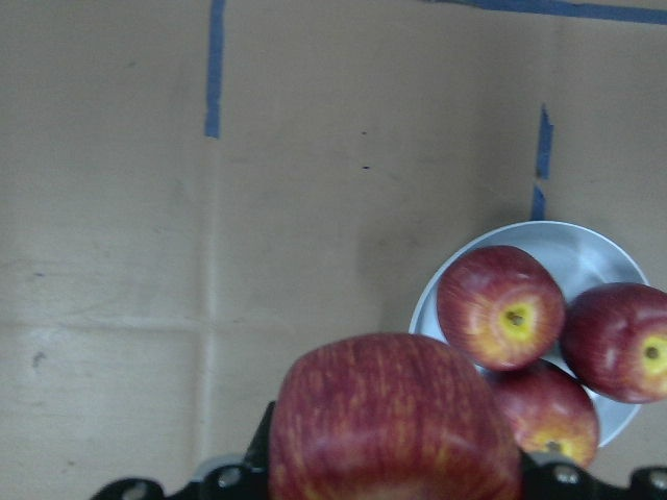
depth reading for point (237, 118) - 34 centimeters.
lens-to-point (214, 332) distance - 35 centimeters.
point (237, 118) ↔ point (73, 76) distance - 11 centimeters.
far object point (373, 346) vs point (73, 76) - Point (73, 76).
point (207, 99) depth from viewpoint - 33 centimeters.
point (23, 31) ↔ point (207, 99) distance - 13 centimeters.
